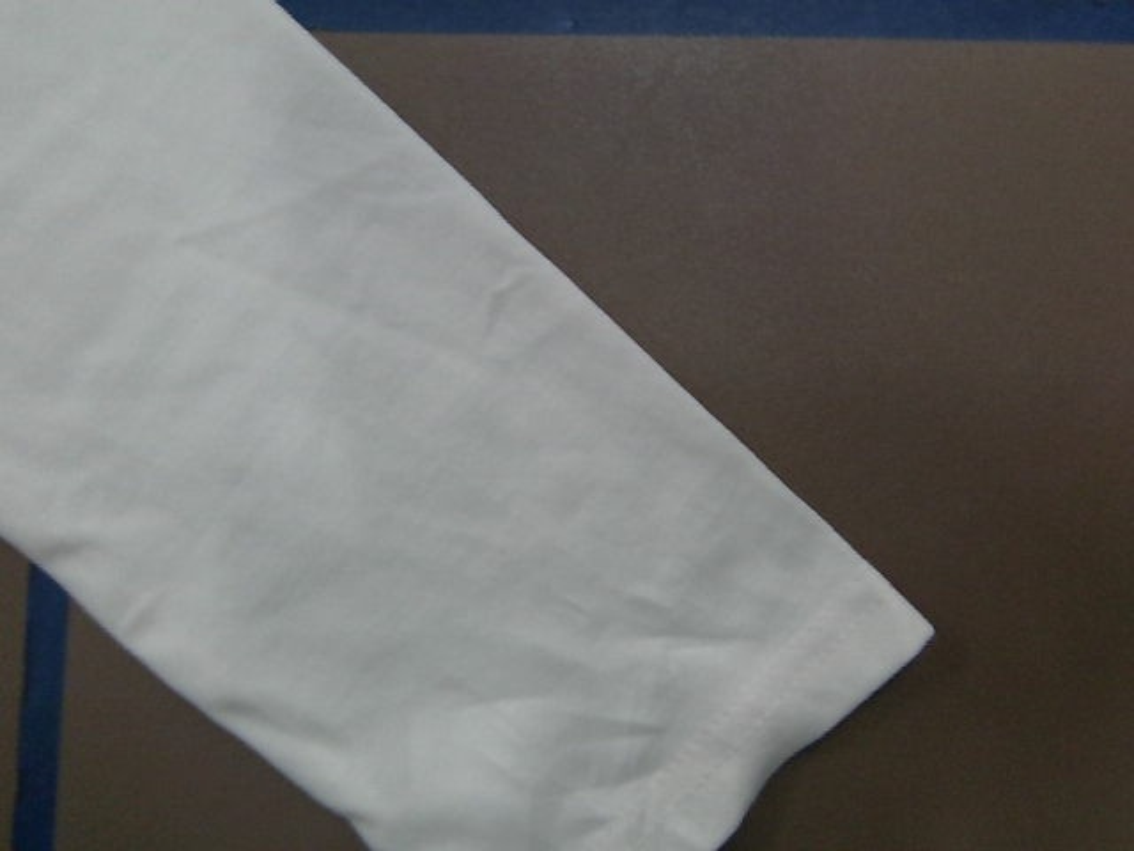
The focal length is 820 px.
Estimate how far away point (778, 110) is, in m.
0.185
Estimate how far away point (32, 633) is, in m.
0.185
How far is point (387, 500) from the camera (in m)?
0.184
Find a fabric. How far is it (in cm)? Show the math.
Position in the image: (337, 452)
Endpoints: (142, 659), (531, 248)
Size in the image = sqrt((531 - 142)**2 + (659 - 248)**2) = 566 px
Real size ~ 12.7 cm
Depth = focal length * real size / size in the image = 820 * 12.7 / 566 = 18.4 cm
